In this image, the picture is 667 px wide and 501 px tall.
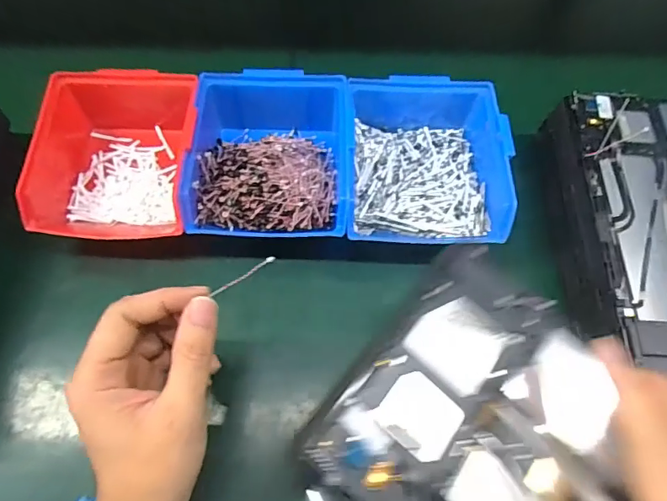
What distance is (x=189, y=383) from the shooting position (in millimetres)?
242

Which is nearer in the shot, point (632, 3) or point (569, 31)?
point (632, 3)

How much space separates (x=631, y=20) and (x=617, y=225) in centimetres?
73.3

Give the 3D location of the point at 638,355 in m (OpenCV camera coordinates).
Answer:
(0.195, 0.067, 0.312)

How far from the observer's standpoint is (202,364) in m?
0.25

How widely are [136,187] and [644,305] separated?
0.39 meters

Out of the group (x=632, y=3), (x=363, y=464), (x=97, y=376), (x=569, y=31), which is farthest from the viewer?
(x=569, y=31)

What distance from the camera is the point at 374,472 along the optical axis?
0.686ft

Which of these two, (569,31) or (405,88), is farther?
(569,31)

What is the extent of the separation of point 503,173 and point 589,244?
0.266 ft

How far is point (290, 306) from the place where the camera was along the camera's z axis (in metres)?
0.38

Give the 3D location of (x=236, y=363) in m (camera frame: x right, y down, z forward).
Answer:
(-0.075, 0.087, 0.362)

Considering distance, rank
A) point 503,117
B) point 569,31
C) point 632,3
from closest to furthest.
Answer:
point 503,117, point 632,3, point 569,31

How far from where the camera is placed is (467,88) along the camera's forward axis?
1.288 feet

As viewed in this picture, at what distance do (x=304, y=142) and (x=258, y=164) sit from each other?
59mm

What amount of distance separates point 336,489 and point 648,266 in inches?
10.83

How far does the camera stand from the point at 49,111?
1.162 ft

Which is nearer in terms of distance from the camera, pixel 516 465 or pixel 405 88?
pixel 516 465

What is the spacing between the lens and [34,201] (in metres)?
0.34

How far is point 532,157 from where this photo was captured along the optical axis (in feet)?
1.45

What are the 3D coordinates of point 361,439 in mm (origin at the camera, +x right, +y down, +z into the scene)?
(12, 84, 212)

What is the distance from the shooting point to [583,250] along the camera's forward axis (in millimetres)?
365

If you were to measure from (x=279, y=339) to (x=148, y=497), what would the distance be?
0.16 metres
